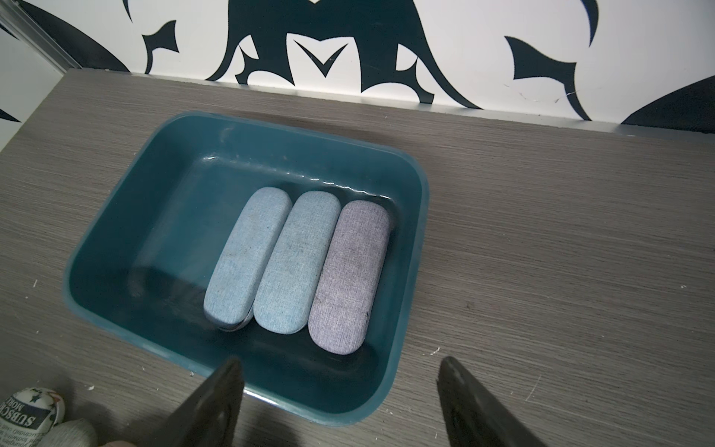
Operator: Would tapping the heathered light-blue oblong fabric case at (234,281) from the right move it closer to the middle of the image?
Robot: no
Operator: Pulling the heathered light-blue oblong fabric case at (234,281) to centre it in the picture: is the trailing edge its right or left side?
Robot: left
